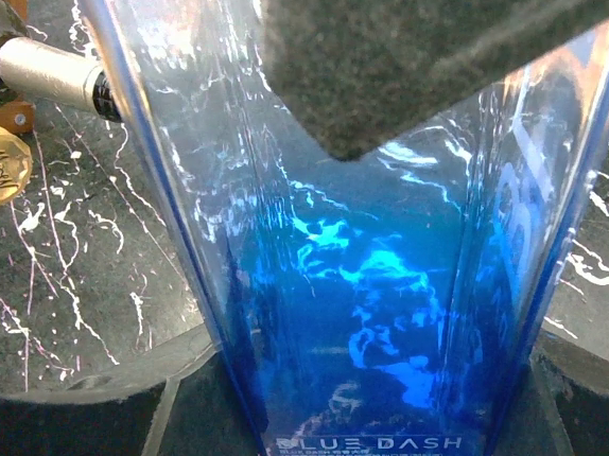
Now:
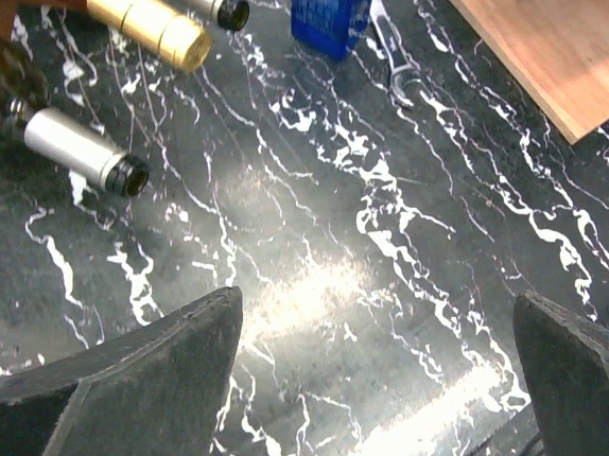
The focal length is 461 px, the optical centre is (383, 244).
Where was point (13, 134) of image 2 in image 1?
out of view
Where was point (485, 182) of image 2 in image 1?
hidden
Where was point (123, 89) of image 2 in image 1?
[21, 227]
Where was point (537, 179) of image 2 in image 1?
out of view
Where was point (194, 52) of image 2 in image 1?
out of view
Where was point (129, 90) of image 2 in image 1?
[30, 226]
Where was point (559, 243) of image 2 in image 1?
out of view
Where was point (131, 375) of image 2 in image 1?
on the gripper
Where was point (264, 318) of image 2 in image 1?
out of view
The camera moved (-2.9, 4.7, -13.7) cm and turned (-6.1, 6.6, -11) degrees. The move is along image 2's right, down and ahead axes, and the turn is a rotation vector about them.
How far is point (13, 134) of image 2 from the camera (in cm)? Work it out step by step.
Same point in image 1: out of view, so can't triangulate
Estimated depth ≈ 28.1 cm
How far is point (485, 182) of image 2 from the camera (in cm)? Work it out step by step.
Same point in image 1: hidden, so can't triangulate
Estimated depth ≈ 44.7 cm
